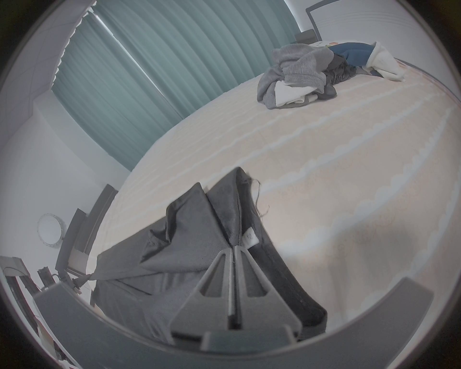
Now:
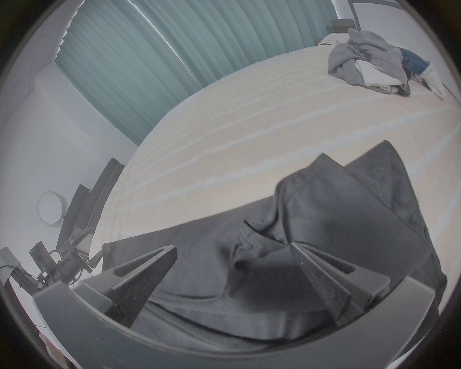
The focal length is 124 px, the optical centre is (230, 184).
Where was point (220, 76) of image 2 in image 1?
[198, 106]
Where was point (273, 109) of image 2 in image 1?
[200, 149]
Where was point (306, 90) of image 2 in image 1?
[229, 126]
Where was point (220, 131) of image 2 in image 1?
[170, 168]
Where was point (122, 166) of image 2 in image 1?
[116, 191]
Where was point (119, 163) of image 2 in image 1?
[114, 189]
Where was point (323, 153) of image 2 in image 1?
[198, 183]
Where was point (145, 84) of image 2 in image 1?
[135, 117]
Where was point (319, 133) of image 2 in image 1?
[211, 168]
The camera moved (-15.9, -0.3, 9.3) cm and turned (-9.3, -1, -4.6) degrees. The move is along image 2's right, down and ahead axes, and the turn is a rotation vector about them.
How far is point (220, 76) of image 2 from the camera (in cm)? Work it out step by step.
In image 1: (198, 106)
Lens distortion: too large to triangulate
Depth ≈ 103.9 cm
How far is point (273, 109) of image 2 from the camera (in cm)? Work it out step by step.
In image 1: (200, 149)
Lens distortion: too large to triangulate
Depth ≈ 23.1 cm
